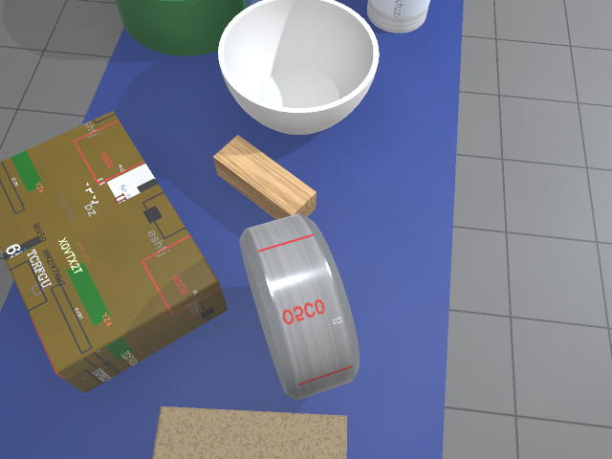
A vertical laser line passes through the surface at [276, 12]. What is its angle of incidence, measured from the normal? around 80 degrees
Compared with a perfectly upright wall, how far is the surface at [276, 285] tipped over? around 83 degrees
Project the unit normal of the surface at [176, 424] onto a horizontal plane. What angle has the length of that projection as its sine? around 0 degrees
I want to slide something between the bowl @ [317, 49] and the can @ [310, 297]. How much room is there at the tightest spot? around 7.0 centimeters
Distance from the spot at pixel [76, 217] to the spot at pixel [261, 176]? around 10.5 centimeters
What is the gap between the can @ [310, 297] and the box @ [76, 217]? around 1.5 centimeters
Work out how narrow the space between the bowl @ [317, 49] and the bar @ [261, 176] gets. around 1.4 centimeters
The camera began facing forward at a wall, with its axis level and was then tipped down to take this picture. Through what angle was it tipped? around 62 degrees
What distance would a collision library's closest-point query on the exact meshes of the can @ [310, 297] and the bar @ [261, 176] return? around 2.2 centimeters
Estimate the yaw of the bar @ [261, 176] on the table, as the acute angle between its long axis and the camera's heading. around 51 degrees
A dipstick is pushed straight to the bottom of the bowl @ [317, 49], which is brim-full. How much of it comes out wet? around 4.4 centimeters
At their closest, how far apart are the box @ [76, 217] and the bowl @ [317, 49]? around 6.6 centimeters
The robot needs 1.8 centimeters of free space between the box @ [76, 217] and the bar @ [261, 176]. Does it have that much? yes
